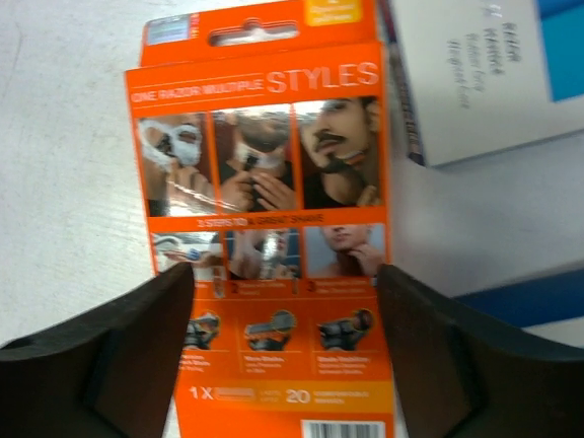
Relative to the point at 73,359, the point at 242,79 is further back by 7.6 centimeters.
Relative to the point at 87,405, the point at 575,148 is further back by 8.5 centimeters.
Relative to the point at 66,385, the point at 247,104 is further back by 8.0 centimeters.
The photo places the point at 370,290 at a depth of 15.4 centimeters.
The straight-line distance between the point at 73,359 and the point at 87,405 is 1.1 centimeters.
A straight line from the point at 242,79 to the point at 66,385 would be 11.2 centimeters long.
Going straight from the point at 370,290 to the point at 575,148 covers 9.9 centimeters.
